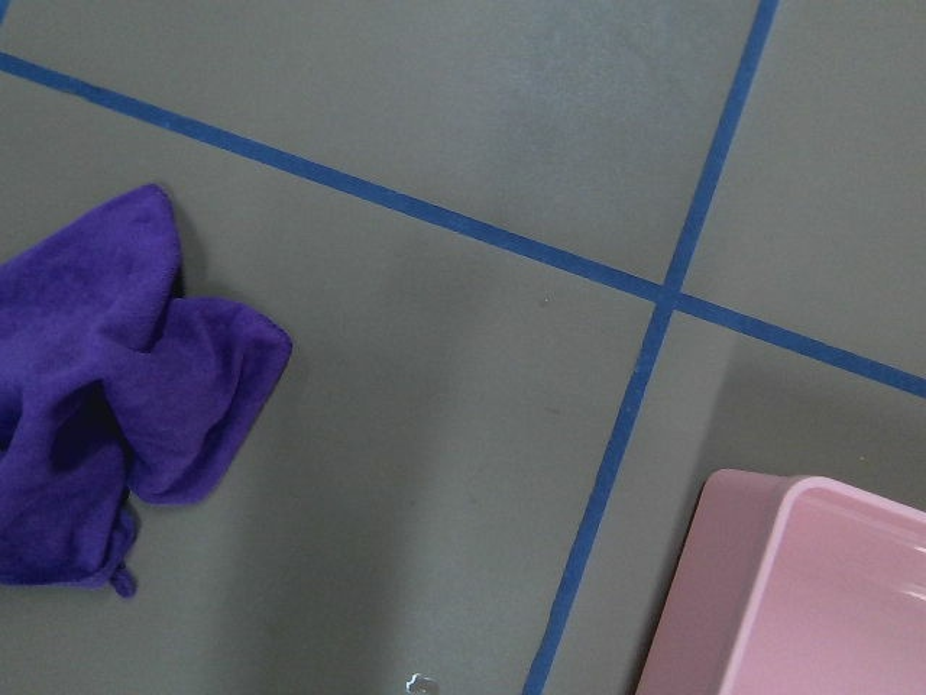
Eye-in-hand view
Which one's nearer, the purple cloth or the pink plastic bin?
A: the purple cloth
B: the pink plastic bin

A

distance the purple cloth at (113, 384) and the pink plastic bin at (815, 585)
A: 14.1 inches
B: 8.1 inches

A

